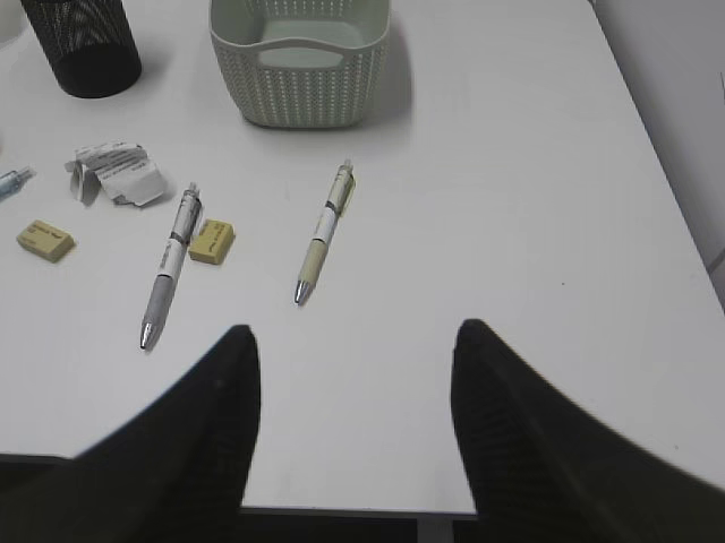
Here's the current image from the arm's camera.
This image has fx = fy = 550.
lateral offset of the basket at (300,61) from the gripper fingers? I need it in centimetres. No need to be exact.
Left 4 cm
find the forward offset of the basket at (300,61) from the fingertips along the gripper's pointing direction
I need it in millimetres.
389 mm
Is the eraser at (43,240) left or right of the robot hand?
Left
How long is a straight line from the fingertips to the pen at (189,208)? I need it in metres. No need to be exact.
0.34 m
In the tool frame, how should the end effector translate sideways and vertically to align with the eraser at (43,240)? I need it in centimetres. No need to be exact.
Left 22 cm, down 9 cm
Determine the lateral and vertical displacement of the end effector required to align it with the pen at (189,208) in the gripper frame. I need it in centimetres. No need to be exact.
Left 12 cm, down 7 cm
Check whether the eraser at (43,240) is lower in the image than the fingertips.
No
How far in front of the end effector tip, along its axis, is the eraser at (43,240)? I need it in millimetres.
274 mm
